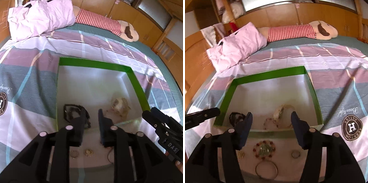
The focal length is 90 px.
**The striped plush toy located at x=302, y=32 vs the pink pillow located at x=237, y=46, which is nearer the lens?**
the pink pillow

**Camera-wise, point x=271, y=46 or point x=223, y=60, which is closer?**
point x=223, y=60

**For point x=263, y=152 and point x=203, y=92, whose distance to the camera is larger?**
point x=203, y=92

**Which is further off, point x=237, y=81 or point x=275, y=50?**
point x=275, y=50

